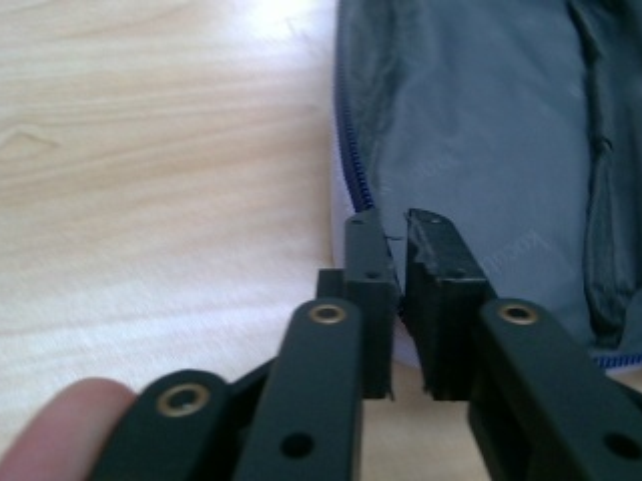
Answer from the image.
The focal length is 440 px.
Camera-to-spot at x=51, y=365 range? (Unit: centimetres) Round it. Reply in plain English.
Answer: The camera is separated from the spot at x=51, y=365 by 12 cm.
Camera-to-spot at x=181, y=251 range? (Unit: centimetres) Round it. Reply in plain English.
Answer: The z-distance from the camera to the spot at x=181, y=251 is 14 cm.
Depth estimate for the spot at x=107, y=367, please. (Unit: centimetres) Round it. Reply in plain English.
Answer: The distance from the camera to the spot at x=107, y=367 is 12 cm.
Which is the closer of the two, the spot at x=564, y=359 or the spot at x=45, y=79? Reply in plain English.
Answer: When the spot at x=564, y=359 and the spot at x=45, y=79 are compared by distance to the camera, the closer is the spot at x=564, y=359.
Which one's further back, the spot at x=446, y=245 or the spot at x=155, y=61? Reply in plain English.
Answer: Between the spot at x=446, y=245 and the spot at x=155, y=61, the more distant from the lens is the spot at x=155, y=61.
